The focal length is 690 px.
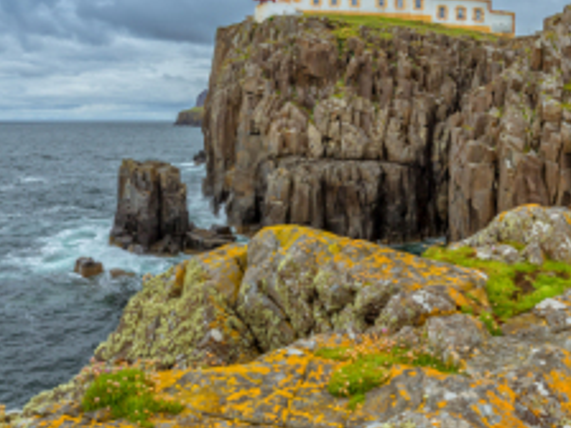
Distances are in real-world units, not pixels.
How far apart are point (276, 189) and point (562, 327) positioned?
5476cm

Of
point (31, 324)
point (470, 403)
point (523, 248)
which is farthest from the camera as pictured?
point (31, 324)

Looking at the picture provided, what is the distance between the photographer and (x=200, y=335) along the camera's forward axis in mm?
15144

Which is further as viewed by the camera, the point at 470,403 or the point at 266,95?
the point at 266,95

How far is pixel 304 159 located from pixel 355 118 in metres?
7.25

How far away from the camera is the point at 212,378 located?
1017 cm

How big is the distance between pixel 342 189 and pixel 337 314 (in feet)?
175

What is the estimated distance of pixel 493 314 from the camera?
45.3ft

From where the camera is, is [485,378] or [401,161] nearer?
[485,378]

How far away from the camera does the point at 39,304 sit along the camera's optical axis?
4614cm

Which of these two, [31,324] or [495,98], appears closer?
[31,324]

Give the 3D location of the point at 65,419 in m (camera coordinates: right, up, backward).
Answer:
(-2.85, -2.62, -8.81)

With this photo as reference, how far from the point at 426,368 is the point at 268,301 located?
18.6 feet

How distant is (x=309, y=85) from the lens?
262 ft

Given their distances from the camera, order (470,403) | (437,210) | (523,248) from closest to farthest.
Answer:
1. (470,403)
2. (523,248)
3. (437,210)

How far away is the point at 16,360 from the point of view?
3720 cm

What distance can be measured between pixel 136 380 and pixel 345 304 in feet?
18.9

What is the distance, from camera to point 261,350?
15374 mm

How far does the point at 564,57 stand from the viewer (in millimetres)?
59901

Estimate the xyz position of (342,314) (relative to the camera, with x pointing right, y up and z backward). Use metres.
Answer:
(1.11, -2.02, -14.18)

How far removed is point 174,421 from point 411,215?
61.8 metres

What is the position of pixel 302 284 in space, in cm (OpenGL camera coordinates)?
(31, -149, -1493)

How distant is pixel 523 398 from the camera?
8.77 m
